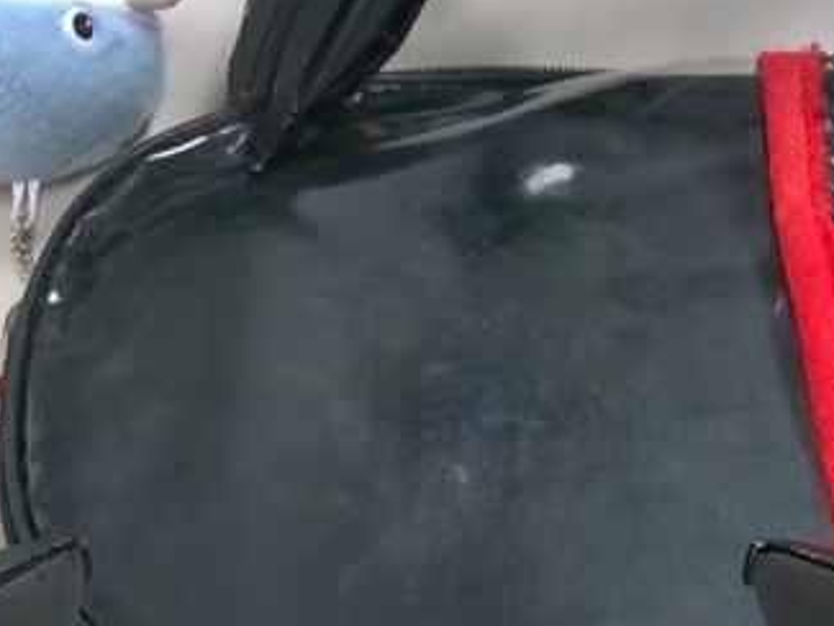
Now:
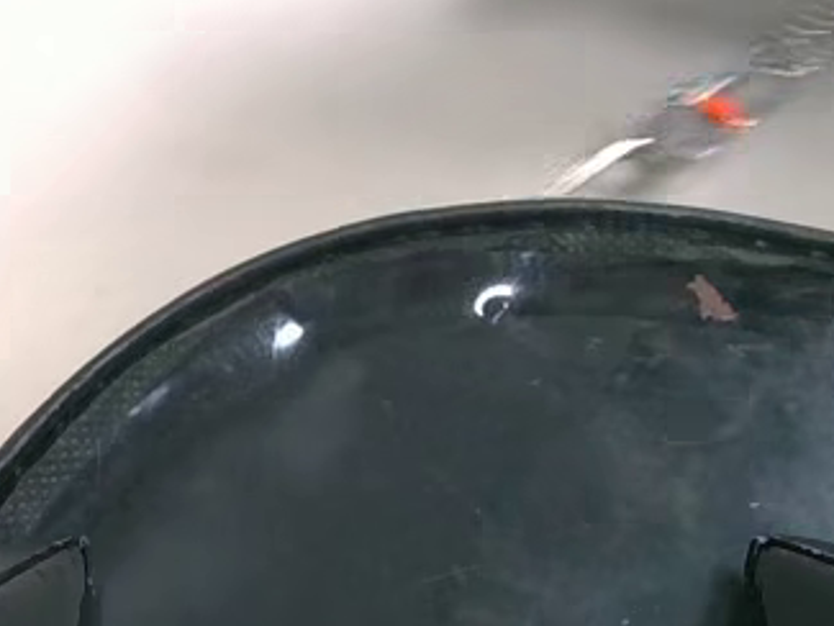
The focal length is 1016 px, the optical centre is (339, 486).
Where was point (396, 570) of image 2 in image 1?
[383, 300]
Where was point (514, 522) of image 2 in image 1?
[434, 264]
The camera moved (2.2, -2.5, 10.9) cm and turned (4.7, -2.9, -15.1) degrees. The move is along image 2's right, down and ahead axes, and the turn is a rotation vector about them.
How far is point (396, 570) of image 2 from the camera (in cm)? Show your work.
Same point in image 1: (383, 300)
Lens distortion: small
With the camera's turn undone = (383, 300) rotated by (-4.7, 2.9, 15.1) degrees = (469, 408)
Shift in y = 408 - 570 = -162 px
Pixels from centre = 408 - 486 = -78 px
Depth = (focal length * move down - pixels from centre * move ahead) / shift = (1016 * (-2.5) - (-78) * 10.9) / (-162) = (-2540 - (-850.2)) / (-162) = -1689.8 / (-162) = 10.4 cm
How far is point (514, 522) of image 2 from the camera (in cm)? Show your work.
Same point in image 1: (434, 264)
Lens distortion: small
With the camera's turn undone = (434, 264) rotated by (-4.7, 2.9, 15.1) degrees = (528, 386)
Shift in y = 386 - 522 = -136 px
Pixels from centre = 386 - 486 = -100 px
Depth = (focal length * move down - pixels from centre * move ahead) / shift = (1016 * (-2.5) - (-100) * 10.9) / (-136) = (-2540 - (-1090)) / (-136) = -1450 / (-136) = 10.7 cm
